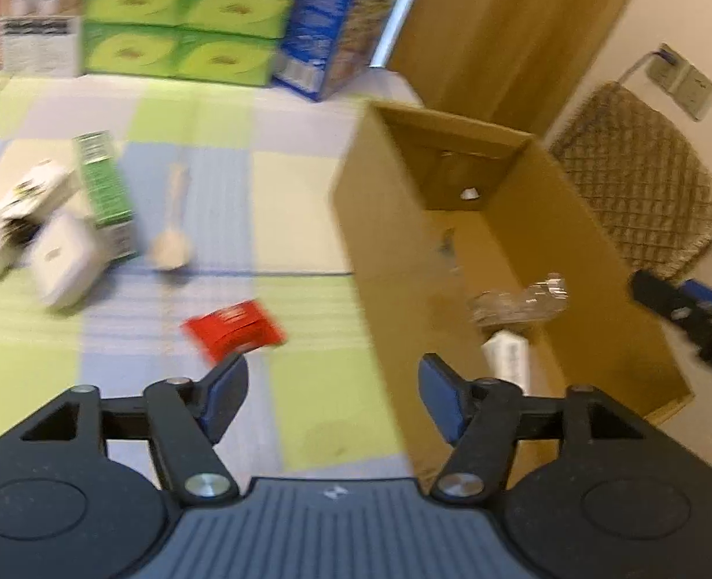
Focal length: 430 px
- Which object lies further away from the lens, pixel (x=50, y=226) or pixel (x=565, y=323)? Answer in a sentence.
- I think pixel (x=565, y=323).
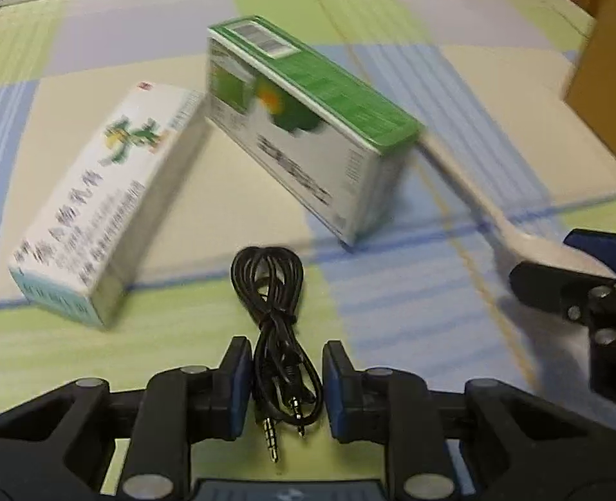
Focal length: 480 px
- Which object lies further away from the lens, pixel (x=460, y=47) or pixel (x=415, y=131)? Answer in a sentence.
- I think pixel (x=460, y=47).
